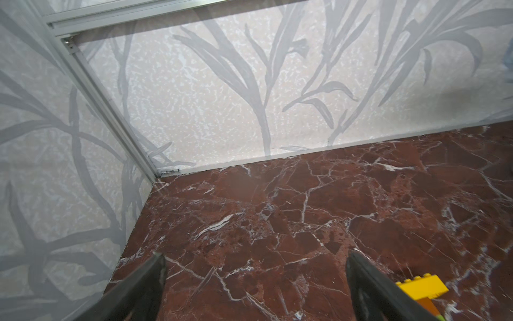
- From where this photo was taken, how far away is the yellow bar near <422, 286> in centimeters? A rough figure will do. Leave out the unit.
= 26
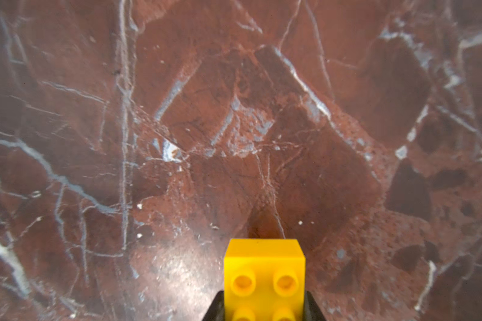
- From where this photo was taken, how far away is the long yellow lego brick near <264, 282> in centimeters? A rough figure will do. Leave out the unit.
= 8
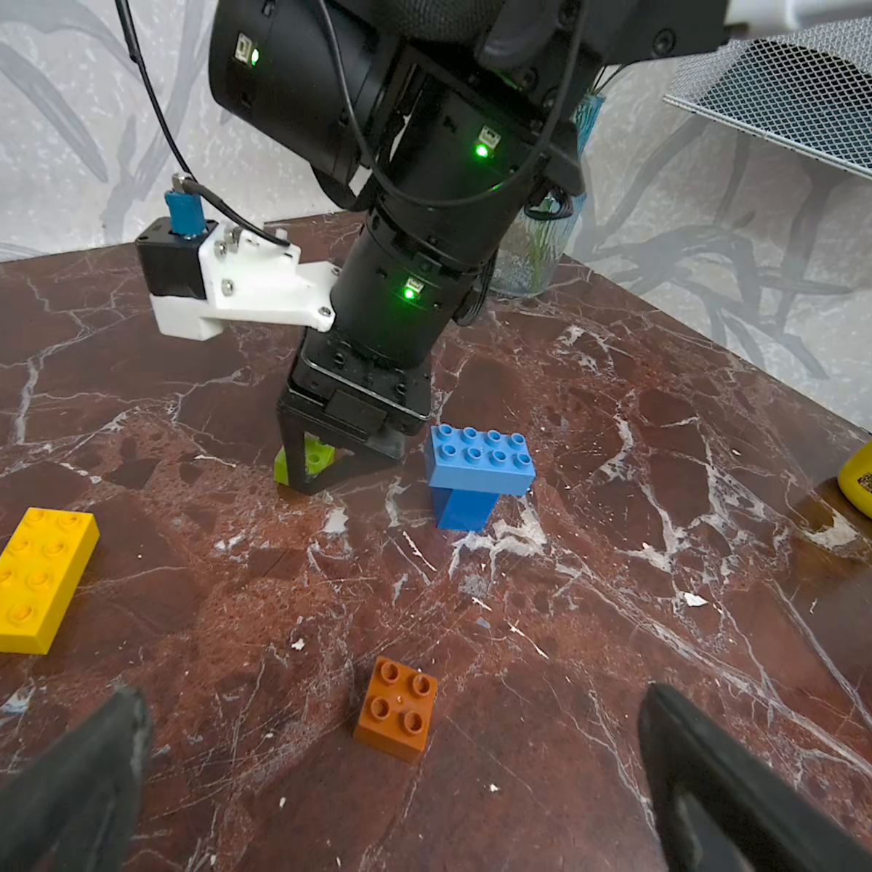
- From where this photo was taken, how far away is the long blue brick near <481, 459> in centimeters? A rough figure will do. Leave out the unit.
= 30
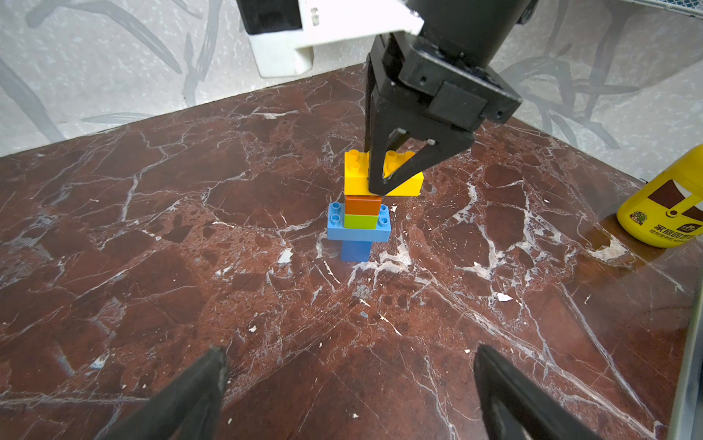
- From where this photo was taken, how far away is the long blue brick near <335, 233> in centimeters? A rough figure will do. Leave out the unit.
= 25
